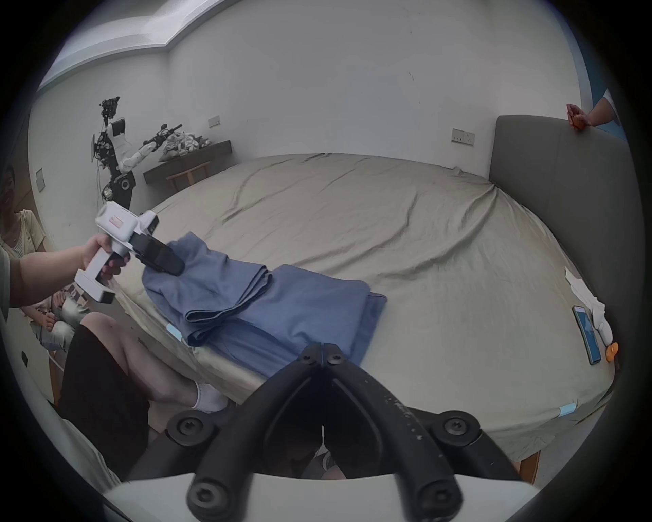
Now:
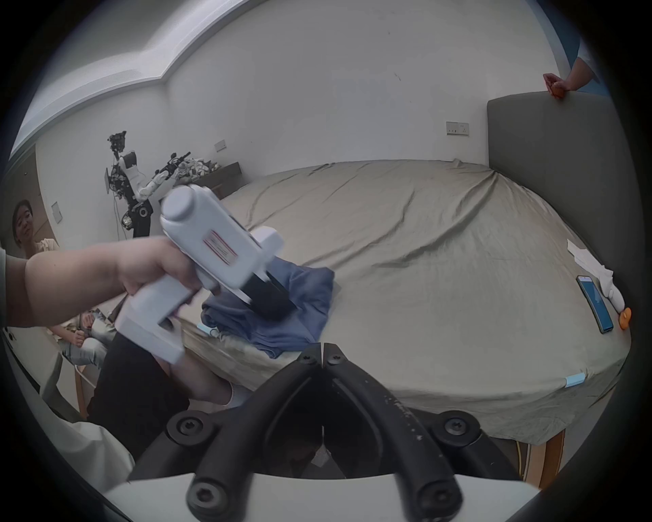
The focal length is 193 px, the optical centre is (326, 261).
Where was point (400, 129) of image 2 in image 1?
[404, 129]
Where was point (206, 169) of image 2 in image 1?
[195, 145]
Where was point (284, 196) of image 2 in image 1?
[276, 181]
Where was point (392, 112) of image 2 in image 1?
[398, 110]
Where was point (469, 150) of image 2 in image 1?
[471, 160]
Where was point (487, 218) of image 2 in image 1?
[492, 234]
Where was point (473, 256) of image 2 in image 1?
[481, 275]
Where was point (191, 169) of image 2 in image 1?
[180, 143]
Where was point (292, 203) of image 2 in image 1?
[284, 190]
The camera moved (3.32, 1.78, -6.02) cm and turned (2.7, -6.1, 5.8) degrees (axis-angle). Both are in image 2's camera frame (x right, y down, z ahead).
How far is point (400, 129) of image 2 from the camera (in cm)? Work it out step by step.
Match in image 1: (404, 129)
Lens distortion: too large to triangulate
Depth by eye ≈ 111.7 cm
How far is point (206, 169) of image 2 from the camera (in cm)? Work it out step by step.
Match in image 1: (195, 145)
Lens distortion: too large to triangulate
Depth by eye ≈ 154.7 cm
